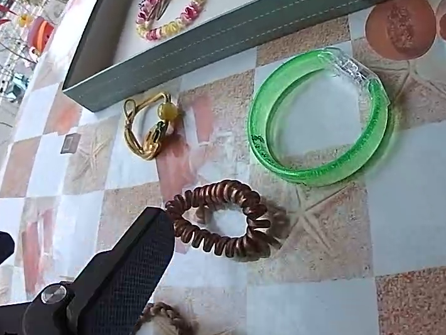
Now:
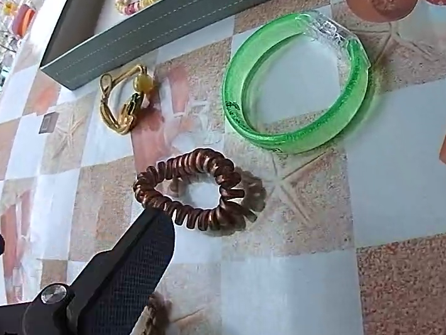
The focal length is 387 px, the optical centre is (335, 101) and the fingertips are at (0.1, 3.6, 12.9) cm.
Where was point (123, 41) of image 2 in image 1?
[146, 69]
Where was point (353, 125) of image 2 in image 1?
[374, 161]
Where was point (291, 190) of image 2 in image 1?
[314, 221]
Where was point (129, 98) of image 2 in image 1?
[153, 126]
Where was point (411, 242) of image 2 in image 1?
[426, 272]
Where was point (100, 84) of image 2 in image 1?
[124, 109]
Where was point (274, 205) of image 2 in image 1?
[298, 235]
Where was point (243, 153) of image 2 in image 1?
[267, 184]
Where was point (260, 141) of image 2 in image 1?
[285, 175]
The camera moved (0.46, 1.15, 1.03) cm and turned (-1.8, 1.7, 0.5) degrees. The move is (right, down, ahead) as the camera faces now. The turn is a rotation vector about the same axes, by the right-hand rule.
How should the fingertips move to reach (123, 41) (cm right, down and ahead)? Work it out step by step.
In image 1: (146, 69)
Lens distortion: too large to triangulate
Depth by eye ≈ 23.7 cm
Right of the camera ≈ -14.7 cm
Down from the camera ≈ -4.1 cm
From the fingertips = (right, down, depth) − fingertips = (-14.7, -4.1, 23.7) − (0.1, 3.6, 12.9) = (-14.8, -7.7, 10.8) cm
Would closing now pinch that exact spot? no
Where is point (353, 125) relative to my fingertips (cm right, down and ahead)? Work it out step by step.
In image 1: (374, 161)
Lens distortion: small
Corrected for the turn = (374, 161) rotated by (1.8, -1.7, -0.5) degrees = (363, 148)
Disparity in y = 148 − 125 = 23 px
Pixels from centre = 148 − 101 = 47 px
Depth = (focal length × move down − pixels from centre × move ahead) ÷ disparity = (387 × 1.15 − 47 × 1.03) ÷ 23 = (445.05 − 48.41) ÷ 23 = 396.64 ÷ 23 = 17.2 cm
Right of the camera = (x − centre x) × depth ÷ focal length = (353 − 335) × 17.2 ÷ 387 = 0.8 cm
Down from the camera = (y − centre y) × depth ÷ focal length = (125 − 101) × 17.2 ÷ 387 = 1.1 cm
From the fingertips = (right, down, depth) − fingertips = (0.8, 1.1, 17.2) − (0.1, 3.6, 12.9) = (0.7, -2.5, 4.3) cm
Would closing now pinch that exact spot? no
